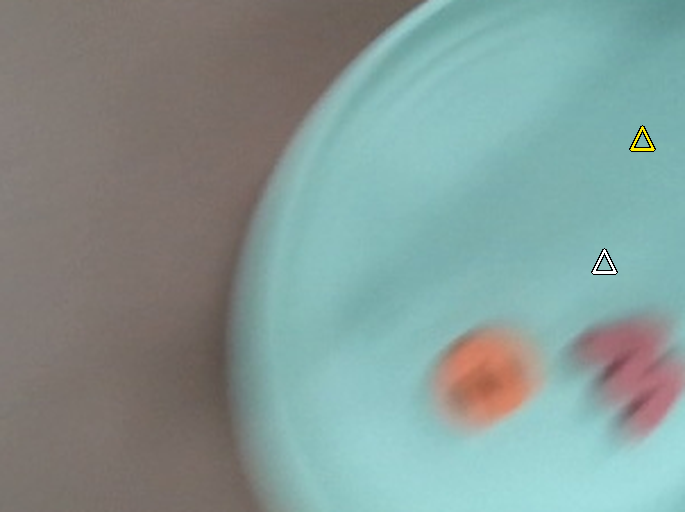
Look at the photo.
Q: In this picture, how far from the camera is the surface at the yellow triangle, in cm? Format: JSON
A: {"answer_cm": 24.0}
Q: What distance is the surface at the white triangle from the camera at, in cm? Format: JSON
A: {"answer_cm": 24.6}
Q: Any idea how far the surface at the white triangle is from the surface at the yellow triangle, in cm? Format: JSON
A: {"answer_cm": 3.5}
